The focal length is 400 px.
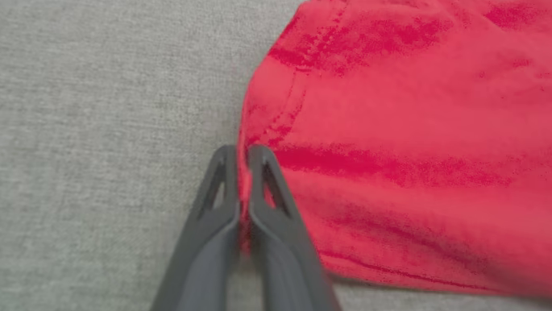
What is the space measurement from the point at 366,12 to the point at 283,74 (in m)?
0.058

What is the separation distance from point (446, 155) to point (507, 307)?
0.051 m

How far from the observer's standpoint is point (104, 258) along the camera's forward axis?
10.1cm

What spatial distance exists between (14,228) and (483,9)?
0.250m

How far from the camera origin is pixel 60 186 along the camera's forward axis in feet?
0.361

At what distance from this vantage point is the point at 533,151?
15.5 centimetres

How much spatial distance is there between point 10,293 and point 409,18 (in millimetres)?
187

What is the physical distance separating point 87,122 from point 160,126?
0.94 inches

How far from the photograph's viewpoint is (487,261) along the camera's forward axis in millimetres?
120

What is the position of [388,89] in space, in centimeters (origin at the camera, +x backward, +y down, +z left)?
(-16.5, -2.7, -4.7)

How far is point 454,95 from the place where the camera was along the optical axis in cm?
17.1

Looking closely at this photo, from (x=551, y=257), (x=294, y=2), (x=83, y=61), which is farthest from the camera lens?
(x=294, y=2)

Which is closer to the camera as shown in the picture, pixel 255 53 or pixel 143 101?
pixel 143 101

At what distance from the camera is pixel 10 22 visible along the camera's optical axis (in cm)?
15.3

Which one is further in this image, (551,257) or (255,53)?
(255,53)

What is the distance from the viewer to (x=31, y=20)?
15.6 cm

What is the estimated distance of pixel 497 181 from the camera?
14.6 cm

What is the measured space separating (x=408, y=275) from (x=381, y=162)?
0.121 ft

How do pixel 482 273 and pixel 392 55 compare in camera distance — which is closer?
pixel 482 273

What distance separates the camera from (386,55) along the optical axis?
178mm

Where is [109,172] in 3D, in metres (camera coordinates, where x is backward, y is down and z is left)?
(-0.117, 0.005, 0.050)

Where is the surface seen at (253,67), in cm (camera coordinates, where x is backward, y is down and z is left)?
(-16.7, -3.8, 0.9)

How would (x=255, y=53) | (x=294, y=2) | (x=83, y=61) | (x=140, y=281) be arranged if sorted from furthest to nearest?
(x=294, y=2)
(x=255, y=53)
(x=83, y=61)
(x=140, y=281)
